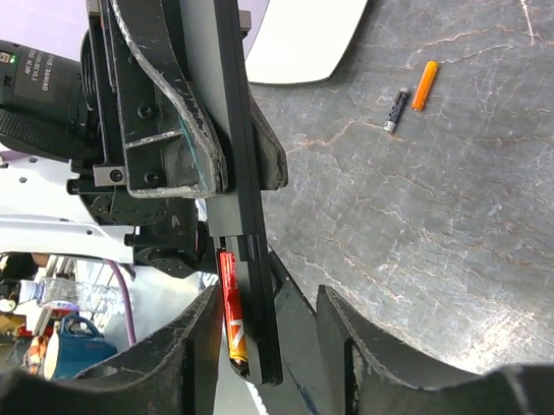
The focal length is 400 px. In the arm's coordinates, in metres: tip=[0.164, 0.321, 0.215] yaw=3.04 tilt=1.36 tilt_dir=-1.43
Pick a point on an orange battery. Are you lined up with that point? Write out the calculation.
Orange battery: at (431, 70)
Going straight down, the gripper lands at: (268, 293)
Offset right in the picture ≈ 0.002 m
Offset up in the picture ≈ 0.231 m
Picture right, in the arm's axes = (cos(yaw), sin(yaw)) = (cos(3.04), sin(3.04)) = (-0.995, 0.101)
Picture up, in the arm's axes = (-sin(yaw), cos(yaw)) = (-0.101, -0.995)
Move = offset right * picture right + offset up * picture up = 0.002 * (-0.995, 0.101) + 0.231 * (-0.101, -0.995) = (-0.025, -0.230) m
New position = tip + move = (0.164, 0.321) + (-0.025, -0.230) = (0.139, 0.091) m
Distance to move = sqrt((-0.025)^2 + (-0.230)^2) = 0.231 m
Lined up (within 0.02 m)? 0.231 >= 0.02, so no
